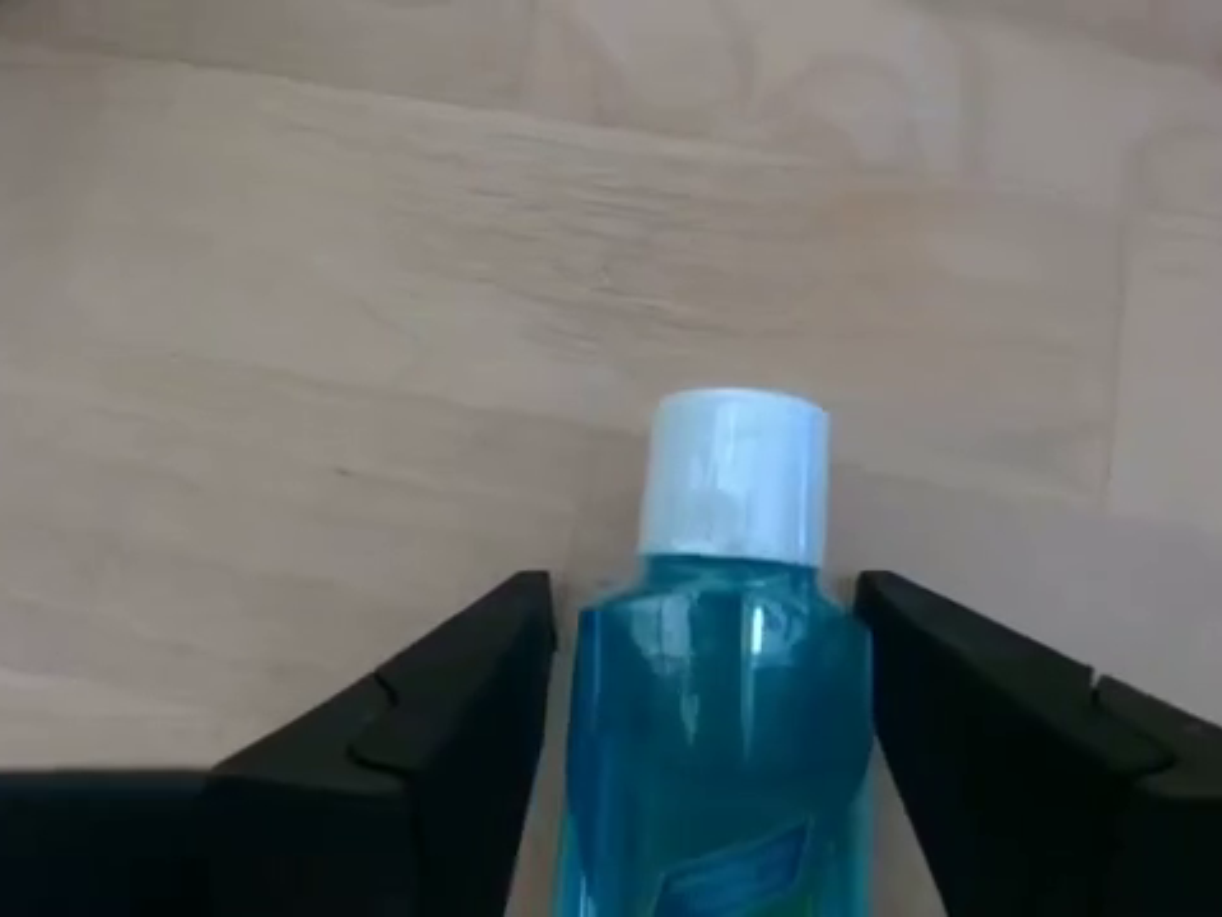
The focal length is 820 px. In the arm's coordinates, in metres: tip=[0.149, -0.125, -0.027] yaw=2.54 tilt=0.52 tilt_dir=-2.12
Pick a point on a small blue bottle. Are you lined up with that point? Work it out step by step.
Small blue bottle: at (714, 635)
Spot straight below the gripper: (702, 601)
Offset right in the picture ≈ 0.000 m
Offset up in the picture ≈ -0.004 m
Picture right, in the arm's axes = (cos(yaw), sin(yaw)) = (cos(2.54), sin(2.54)) = (-0.824, 0.566)
Picture up, in the arm's axes = (-sin(yaw), cos(yaw)) = (-0.566, -0.824)
Move = offset right · picture right + offset up · picture up = 0.000 · (-0.824, 0.566) + (-0.004) · (-0.566, -0.824) = (0.002, 0.003) m
Target = tip + move = (0.149, -0.125) + (0.002, 0.003) = (0.151, -0.122) m
Length of the move = √(0.002² + 0.003²) = 0.004 m
Lined up (within 0.02 m)? 0.004 < 0.02, so yes
